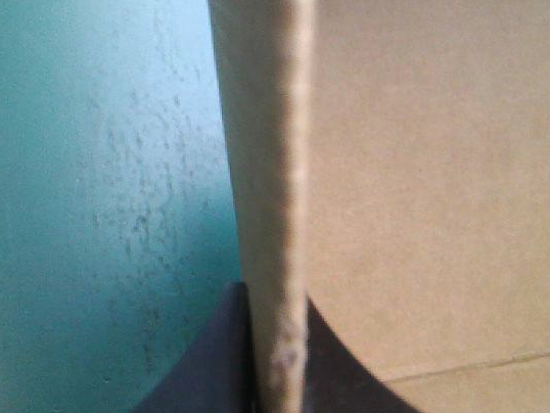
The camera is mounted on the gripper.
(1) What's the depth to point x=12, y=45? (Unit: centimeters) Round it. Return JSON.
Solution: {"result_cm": 30}
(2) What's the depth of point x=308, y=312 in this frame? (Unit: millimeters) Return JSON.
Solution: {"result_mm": 100}
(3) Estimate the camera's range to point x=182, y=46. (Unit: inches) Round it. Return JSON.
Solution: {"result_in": 13}
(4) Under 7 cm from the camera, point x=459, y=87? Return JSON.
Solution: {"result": false}
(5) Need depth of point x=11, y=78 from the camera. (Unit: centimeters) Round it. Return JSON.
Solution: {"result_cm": 30}
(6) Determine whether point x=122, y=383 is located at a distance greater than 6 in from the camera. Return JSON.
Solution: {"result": true}
